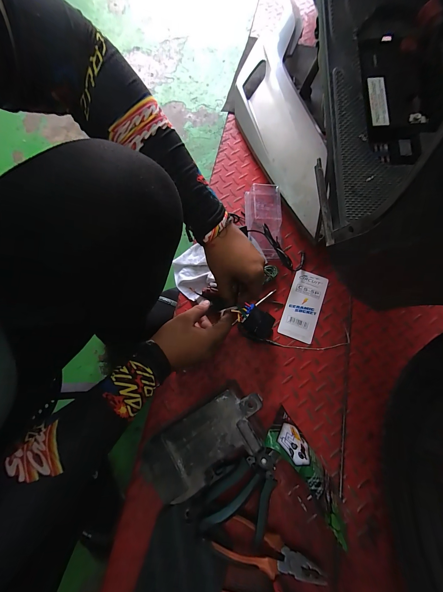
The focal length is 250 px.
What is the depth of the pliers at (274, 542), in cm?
37.6
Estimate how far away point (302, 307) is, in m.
0.512
